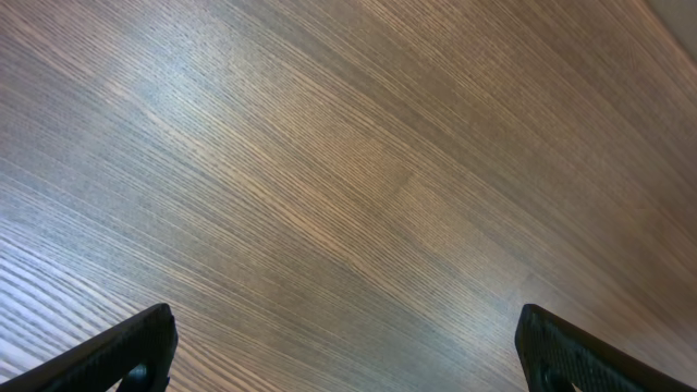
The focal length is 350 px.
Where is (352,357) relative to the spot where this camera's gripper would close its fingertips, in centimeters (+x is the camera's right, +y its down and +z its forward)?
(0.4, 11.3, 22.6)

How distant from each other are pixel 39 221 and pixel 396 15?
0.320 metres

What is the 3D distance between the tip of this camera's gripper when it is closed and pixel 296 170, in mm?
209

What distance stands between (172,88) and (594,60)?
0.385 metres

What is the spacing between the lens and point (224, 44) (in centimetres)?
27.1

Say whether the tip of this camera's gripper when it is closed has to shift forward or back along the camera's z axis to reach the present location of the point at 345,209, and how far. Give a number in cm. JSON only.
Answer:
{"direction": "forward", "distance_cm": 21.0}

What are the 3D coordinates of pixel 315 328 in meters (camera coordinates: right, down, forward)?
(-0.030, 0.116, 0.310)

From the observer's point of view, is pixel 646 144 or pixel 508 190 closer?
pixel 508 190

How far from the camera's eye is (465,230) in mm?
332

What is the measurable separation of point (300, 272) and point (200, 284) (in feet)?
0.263

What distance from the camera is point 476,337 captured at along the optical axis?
0.347m

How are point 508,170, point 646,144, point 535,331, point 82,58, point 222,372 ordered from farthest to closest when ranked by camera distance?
point 646,144, point 508,170, point 222,372, point 82,58, point 535,331

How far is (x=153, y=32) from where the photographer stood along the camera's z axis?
0.259 metres

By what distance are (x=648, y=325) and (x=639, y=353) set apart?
34 mm

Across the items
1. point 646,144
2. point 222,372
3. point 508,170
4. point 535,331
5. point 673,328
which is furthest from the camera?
point 673,328

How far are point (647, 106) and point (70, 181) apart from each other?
1.745 ft

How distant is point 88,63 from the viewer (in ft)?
0.828

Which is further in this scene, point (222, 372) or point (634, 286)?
point (634, 286)

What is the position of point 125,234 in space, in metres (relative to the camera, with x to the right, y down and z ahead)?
(-0.172, 0.029, 0.270)

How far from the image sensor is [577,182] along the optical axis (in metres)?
0.354

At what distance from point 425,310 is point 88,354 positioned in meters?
0.302

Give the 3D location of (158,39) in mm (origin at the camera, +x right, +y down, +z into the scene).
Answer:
(-142, -117, 260)

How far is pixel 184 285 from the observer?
283 millimetres

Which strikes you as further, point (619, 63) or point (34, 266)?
point (619, 63)

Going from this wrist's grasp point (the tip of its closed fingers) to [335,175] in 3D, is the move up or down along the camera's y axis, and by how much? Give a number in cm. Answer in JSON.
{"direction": "up", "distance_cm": 5.1}

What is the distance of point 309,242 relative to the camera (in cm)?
30.1

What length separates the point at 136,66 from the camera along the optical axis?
0.259 metres
